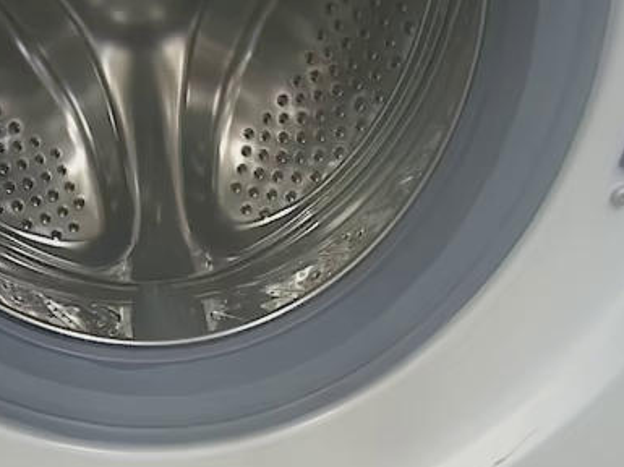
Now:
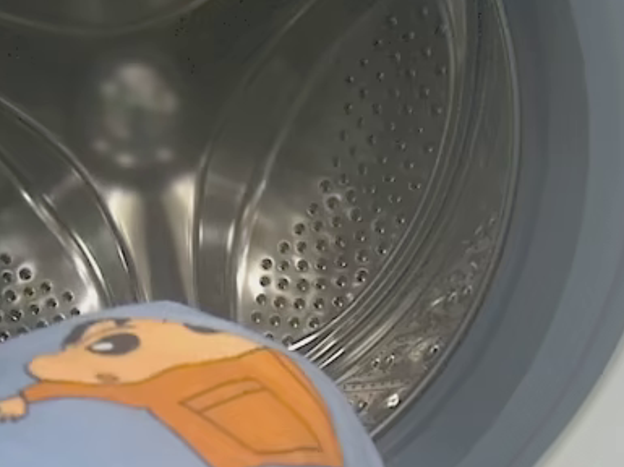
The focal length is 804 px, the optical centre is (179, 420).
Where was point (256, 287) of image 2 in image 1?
[238, 157]
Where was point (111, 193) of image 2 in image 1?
[104, 49]
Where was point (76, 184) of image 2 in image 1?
[72, 36]
